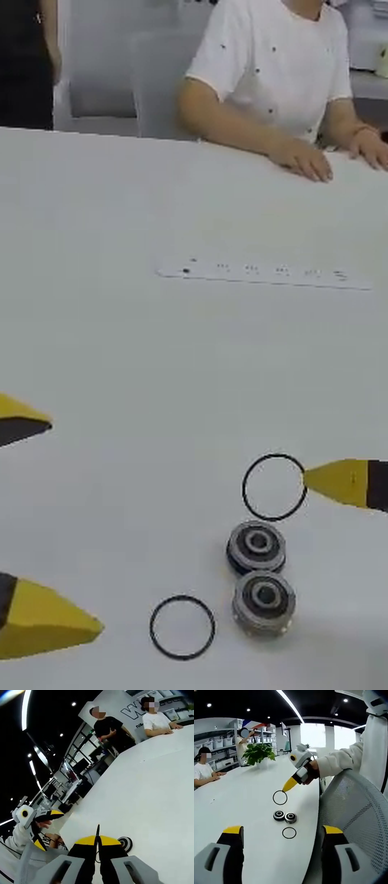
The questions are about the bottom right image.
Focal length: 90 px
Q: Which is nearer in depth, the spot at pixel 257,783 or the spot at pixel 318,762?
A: Closer: the spot at pixel 318,762
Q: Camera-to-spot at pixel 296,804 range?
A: 36.5 cm, roughly.
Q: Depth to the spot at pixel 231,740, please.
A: The camera is 168.8 cm from the spot at pixel 231,740.
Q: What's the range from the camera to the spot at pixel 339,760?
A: 28.6 cm.
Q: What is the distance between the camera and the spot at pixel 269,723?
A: About 388.1 cm from the camera.
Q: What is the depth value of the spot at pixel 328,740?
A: It's 439.6 cm away.
